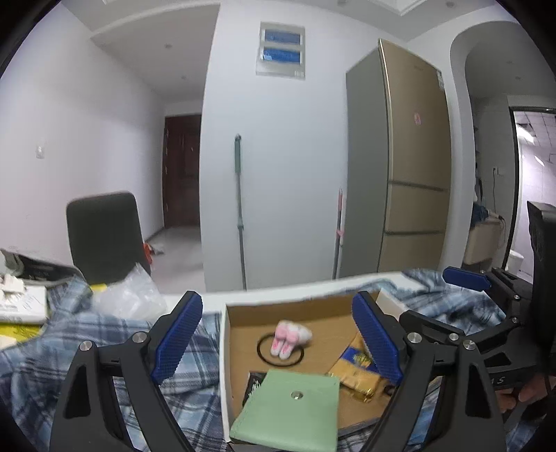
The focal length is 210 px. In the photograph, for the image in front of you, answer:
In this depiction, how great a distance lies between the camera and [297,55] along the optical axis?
1.080 m

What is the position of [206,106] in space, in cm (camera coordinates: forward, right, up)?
(109.9, -43.9, 79.6)

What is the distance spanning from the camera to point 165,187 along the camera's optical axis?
3570 mm

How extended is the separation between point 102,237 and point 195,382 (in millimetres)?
818

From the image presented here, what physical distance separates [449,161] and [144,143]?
3639 mm

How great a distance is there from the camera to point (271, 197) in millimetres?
1313

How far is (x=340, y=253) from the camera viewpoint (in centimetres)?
149.3

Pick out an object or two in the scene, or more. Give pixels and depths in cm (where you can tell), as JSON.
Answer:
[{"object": "cardboard box", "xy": [226, 347]}, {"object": "pink plush toy", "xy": [290, 336], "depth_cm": 22.8}, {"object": "gold-and-blue packet", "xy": [357, 365], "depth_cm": 18.6}, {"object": "green pouch", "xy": [291, 414], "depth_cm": 11.5}]

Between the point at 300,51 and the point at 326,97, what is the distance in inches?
16.07

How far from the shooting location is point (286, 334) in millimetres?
230

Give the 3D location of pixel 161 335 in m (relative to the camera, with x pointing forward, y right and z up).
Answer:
(0.075, -0.050, -0.043)

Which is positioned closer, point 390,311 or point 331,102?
point 390,311

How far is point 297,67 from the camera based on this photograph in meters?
1.110

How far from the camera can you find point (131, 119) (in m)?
2.058

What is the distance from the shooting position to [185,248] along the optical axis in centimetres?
277.5

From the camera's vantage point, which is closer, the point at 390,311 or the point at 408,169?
the point at 390,311

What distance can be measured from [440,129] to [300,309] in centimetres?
128.5

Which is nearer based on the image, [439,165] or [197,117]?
[439,165]
